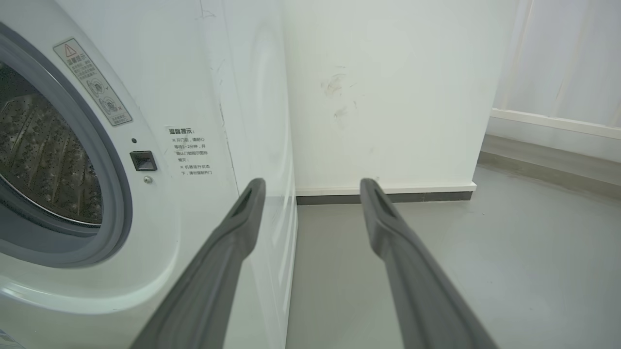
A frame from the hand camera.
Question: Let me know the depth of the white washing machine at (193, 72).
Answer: 18.8 centimetres

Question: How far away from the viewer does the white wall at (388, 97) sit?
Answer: 78.0 centimetres

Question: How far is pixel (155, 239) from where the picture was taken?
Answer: 30.0 centimetres

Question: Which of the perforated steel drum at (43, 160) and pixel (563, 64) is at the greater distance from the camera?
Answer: Pixel (563, 64)

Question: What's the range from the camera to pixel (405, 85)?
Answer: 76.0 centimetres

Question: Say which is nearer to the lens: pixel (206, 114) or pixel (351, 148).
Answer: Pixel (206, 114)

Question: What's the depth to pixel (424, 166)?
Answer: 87.7 centimetres

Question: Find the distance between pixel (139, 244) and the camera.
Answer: 30.7 centimetres

